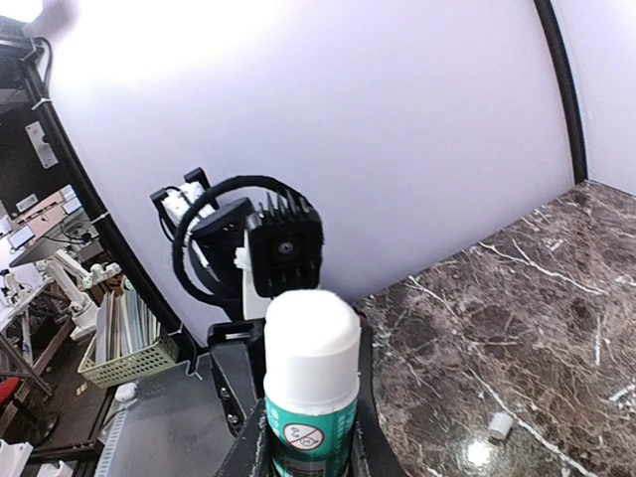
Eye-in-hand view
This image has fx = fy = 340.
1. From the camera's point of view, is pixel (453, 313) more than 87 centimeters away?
No.
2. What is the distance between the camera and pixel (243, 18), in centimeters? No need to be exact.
48 centimeters.
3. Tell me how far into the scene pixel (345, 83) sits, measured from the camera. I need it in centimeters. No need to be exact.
55 centimeters.
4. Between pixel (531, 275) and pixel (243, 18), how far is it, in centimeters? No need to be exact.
64 centimeters.
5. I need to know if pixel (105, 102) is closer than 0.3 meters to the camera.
No.
